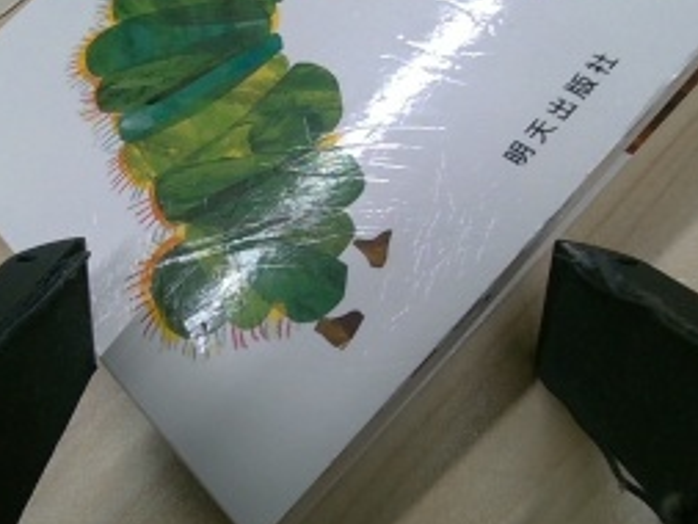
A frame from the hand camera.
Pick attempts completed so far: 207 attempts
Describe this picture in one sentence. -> A white book with a green caterpillar and Chinese characters on its cover lies on a pale wood-look surface, with two black gripper fingers at the sides of the view.
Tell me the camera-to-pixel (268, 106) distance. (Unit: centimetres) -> 10.3 centimetres.
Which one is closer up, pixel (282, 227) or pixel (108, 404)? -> Pixel (282, 227).
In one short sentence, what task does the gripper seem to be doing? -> It seems to be getting into place to pick up or move a book.
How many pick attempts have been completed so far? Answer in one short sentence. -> 207 pick attempts have been completed so far.
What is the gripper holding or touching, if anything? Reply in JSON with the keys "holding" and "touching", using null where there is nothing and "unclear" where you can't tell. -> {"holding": null, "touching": "unclear"}
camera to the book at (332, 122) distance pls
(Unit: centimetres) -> 10.0 centimetres.
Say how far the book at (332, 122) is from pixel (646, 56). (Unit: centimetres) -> 5.6 centimetres.
